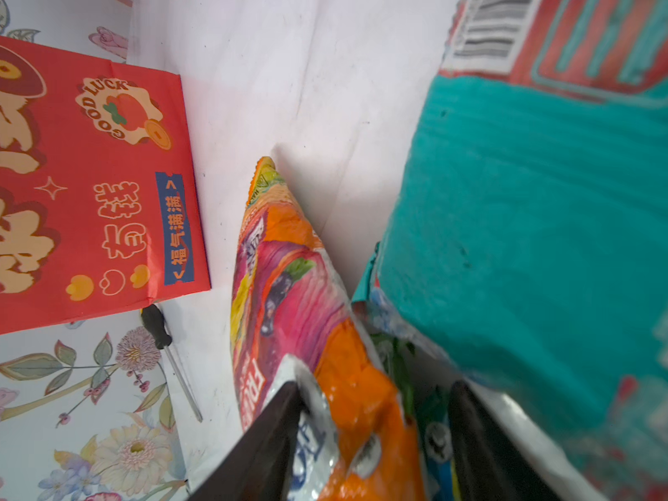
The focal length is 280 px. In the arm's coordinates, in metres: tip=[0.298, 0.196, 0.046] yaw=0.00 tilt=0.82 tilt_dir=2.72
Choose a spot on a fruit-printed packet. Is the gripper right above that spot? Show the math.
Fruit-printed packet: pixel (355, 458)
Spot straight below the gripper: (368, 397)
Gap right in the picture ~ 0.010 m (measured parallel to the ground, though from here the point appears left of the landing spot)
Gap up in the picture ~ -0.004 m
Picture right, in the arm's axes = (cos(yaw), sin(yaw)) = (cos(0.00), sin(0.00)) = (1.000, 0.000)
Picture up, in the arm's axes = (-sin(yaw), cos(yaw)) = (0.000, 1.000)
Move = gap right * picture right + gap up * picture up = 0.010 * (1.000, 0.000) + (-0.004) * (0.000, 1.000) = (0.010, -0.004) m
Target = tip + move = (0.298, 0.196) + (0.010, -0.004) = (0.308, 0.192) m
Length of the move = sqrt(0.010**2 + (-0.004)**2) = 0.011 m
Lined up (within 0.02 m)? 0.011 < 0.02, so yes
